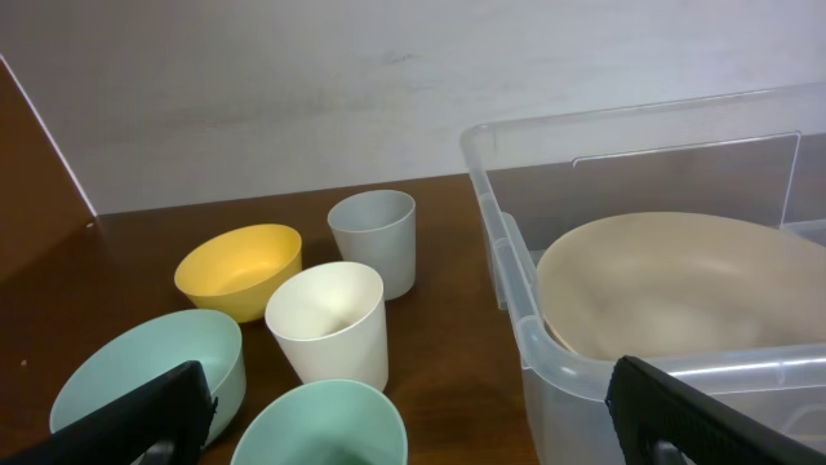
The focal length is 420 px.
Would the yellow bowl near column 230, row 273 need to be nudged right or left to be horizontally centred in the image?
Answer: right
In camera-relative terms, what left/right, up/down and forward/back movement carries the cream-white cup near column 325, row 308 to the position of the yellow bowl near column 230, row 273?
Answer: left: 13.1cm; up: 1.3cm; forward: 13.5cm
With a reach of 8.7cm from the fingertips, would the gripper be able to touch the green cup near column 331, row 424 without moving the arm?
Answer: no
